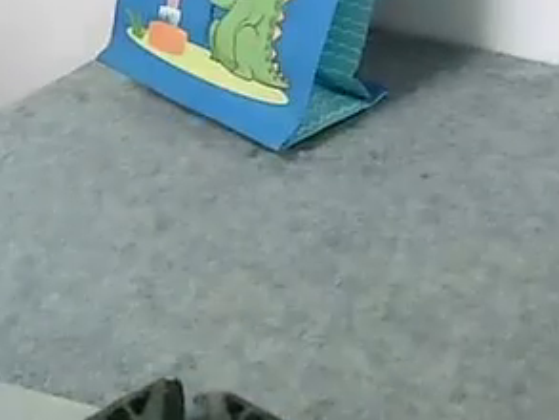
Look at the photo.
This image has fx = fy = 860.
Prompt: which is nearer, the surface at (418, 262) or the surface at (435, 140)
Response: surface at (418, 262)

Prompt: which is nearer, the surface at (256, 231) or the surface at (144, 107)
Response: surface at (256, 231)

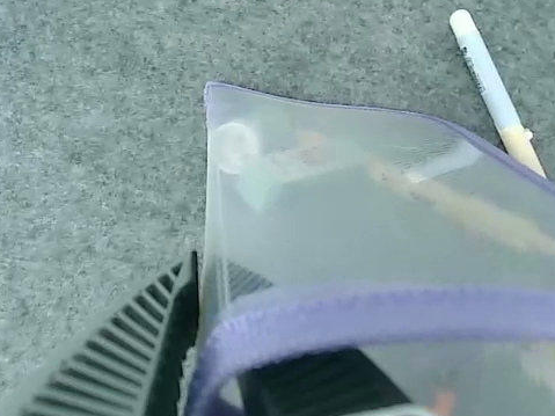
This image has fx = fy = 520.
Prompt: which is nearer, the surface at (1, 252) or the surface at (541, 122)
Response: surface at (1, 252)

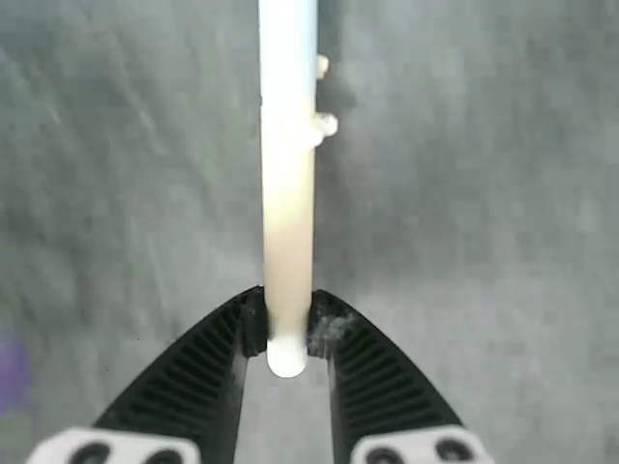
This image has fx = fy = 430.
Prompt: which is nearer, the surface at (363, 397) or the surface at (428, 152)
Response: surface at (363, 397)

